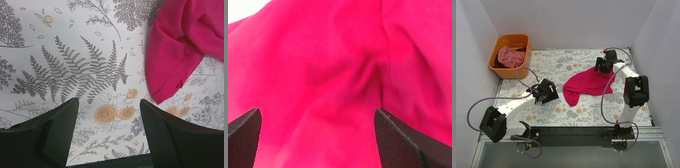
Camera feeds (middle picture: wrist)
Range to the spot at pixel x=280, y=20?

Close to 18.8 centimeters.

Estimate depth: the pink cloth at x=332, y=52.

Close to 18.9 centimeters.

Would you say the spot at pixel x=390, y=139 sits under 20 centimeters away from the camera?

Yes

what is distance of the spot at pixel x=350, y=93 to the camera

19.4 centimeters from the camera.

